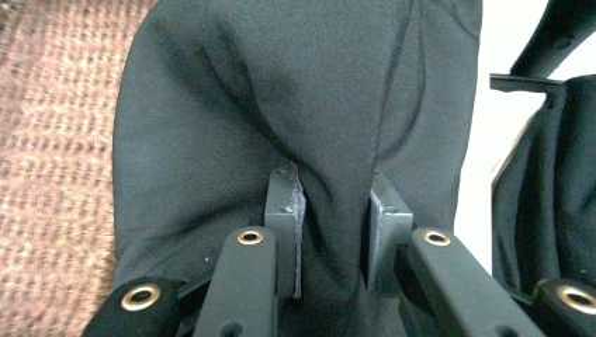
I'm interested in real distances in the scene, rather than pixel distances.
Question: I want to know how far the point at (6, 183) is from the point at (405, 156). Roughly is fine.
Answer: about 35 centimetres

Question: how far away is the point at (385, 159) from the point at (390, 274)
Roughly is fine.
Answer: about 5 centimetres

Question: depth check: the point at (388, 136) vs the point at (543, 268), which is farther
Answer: the point at (543, 268)

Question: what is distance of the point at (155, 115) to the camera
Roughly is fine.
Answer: about 11 centimetres

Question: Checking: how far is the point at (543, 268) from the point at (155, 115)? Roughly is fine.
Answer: about 34 centimetres

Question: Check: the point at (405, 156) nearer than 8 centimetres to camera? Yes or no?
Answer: no

